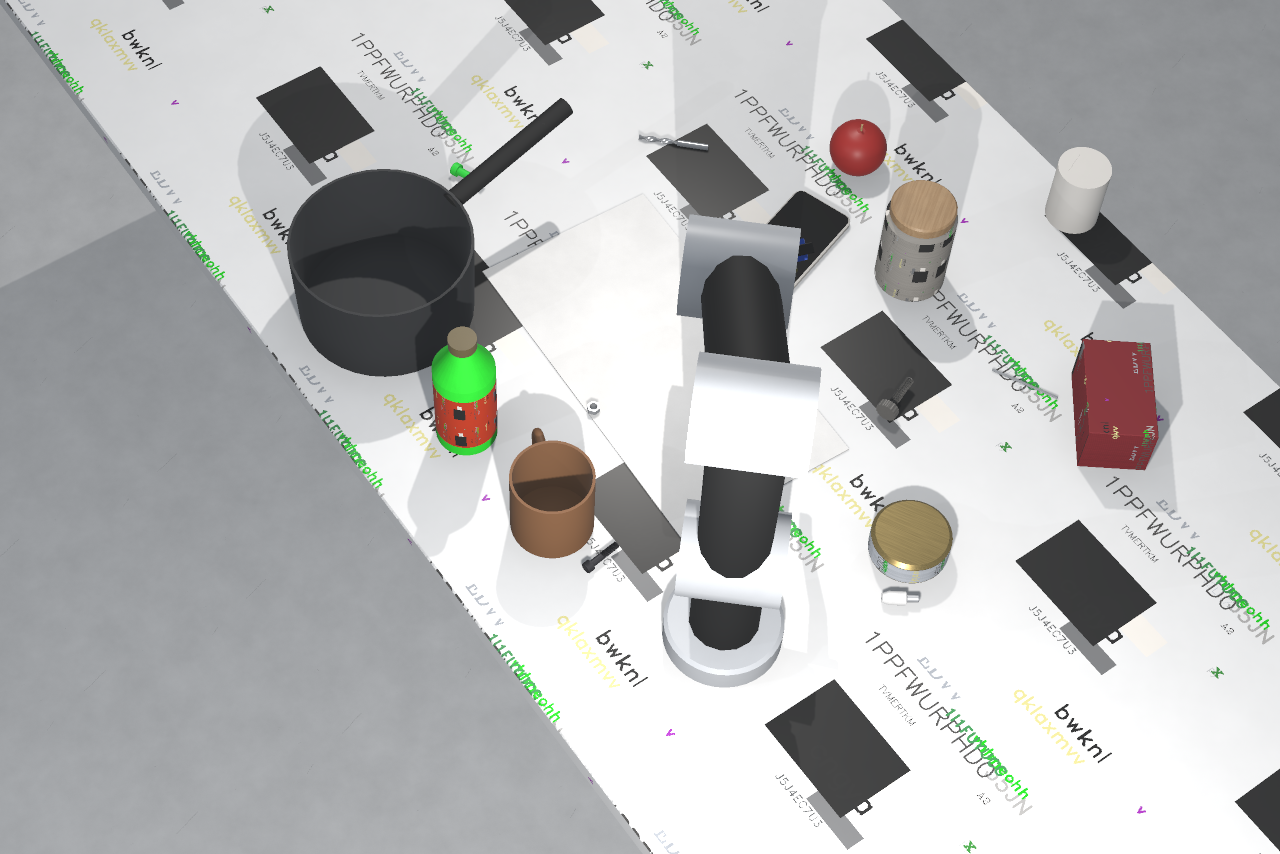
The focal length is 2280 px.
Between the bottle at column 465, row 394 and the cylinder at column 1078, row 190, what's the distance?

0.75 m

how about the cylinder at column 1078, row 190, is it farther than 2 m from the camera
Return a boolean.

true

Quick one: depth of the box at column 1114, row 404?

2.41 m

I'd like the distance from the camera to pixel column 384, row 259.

2.56 m

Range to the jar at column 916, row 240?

2.47 m

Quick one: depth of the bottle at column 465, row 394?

2.33 m

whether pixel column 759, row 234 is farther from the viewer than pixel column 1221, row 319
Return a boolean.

false

